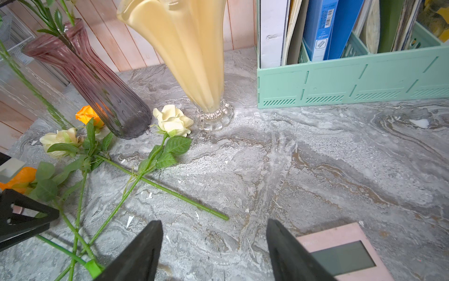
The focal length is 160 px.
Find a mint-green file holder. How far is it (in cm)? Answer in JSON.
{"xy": [363, 77], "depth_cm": 25.5}
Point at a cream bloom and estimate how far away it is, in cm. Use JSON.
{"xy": [175, 123], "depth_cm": 31.2}
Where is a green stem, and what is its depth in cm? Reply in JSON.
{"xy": [42, 238], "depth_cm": 29.3}
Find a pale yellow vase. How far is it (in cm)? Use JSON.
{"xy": [180, 25], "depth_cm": 17.4}
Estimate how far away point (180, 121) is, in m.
0.311
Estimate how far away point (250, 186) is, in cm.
26.1
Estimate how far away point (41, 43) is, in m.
0.240
